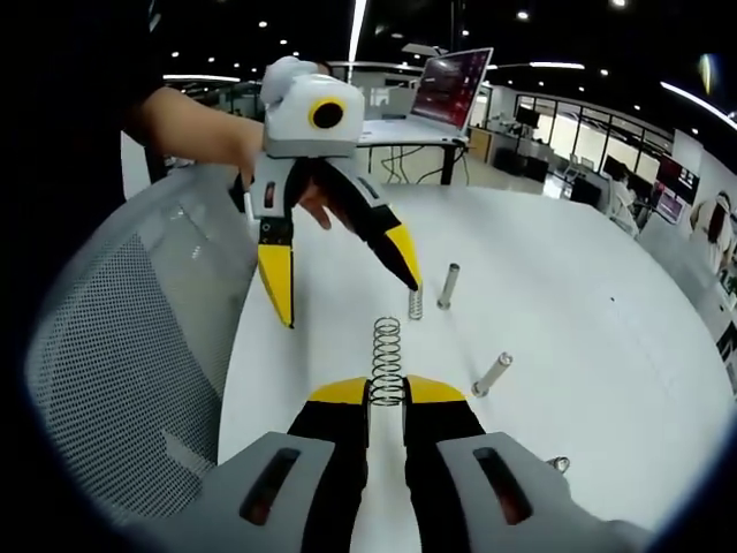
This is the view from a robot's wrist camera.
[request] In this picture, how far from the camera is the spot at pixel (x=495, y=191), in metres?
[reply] 0.654 m
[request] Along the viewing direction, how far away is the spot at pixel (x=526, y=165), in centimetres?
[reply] 392.3 cm
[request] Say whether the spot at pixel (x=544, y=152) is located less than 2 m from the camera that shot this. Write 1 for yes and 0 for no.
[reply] 0
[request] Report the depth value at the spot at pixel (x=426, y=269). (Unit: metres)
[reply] 0.334 m
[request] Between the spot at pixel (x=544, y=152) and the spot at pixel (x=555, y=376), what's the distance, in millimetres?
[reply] 5858 mm
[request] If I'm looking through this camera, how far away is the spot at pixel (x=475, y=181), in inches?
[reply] 131.4 in
